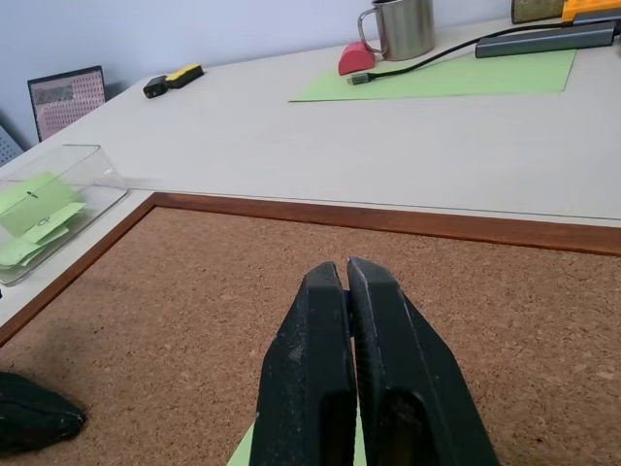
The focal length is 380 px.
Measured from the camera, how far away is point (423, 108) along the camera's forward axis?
364 millimetres

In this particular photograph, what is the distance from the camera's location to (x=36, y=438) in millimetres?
178

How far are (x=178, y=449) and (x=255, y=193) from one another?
0.684ft

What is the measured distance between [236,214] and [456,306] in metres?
0.175

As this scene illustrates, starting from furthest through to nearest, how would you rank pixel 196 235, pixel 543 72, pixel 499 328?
pixel 543 72 → pixel 196 235 → pixel 499 328

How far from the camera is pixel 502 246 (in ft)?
0.637

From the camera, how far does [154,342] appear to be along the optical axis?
0.703 ft

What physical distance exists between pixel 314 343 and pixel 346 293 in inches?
0.98

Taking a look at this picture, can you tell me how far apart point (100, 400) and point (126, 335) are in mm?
40

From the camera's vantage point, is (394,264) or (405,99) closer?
(394,264)

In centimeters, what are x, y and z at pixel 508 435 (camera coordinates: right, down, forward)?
(7.0, 7.0, 13.0)

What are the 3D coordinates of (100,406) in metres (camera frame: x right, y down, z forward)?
(-0.103, 0.088, 0.192)

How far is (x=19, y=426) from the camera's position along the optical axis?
0.176m

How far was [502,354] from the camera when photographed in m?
0.152

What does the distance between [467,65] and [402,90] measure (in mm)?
77

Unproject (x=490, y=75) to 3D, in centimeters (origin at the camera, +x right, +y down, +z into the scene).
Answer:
(18.6, -15.8, 37.9)

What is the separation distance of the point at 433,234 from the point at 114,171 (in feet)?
1.108

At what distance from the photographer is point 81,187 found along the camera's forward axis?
38.4 cm

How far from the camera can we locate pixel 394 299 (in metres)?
0.075

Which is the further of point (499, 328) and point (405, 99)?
point (405, 99)

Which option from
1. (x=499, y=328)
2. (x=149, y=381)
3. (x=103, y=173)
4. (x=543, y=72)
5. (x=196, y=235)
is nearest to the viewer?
(x=499, y=328)

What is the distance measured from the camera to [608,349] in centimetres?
14.2
